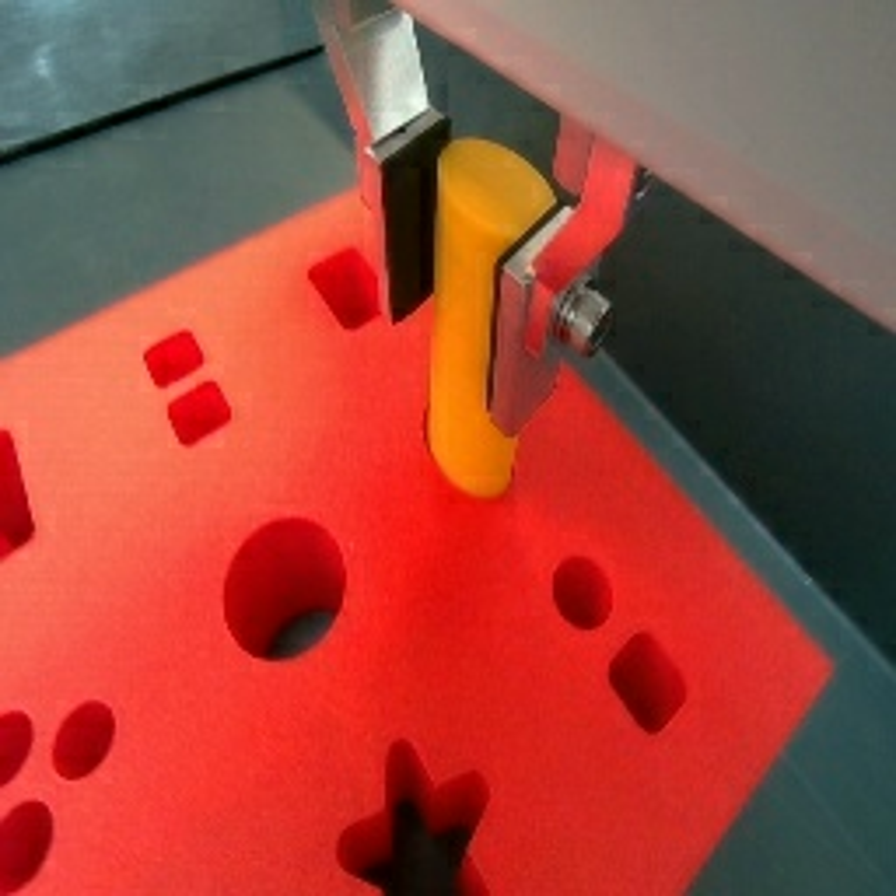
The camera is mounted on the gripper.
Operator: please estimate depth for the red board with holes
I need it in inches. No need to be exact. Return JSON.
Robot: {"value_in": 7}
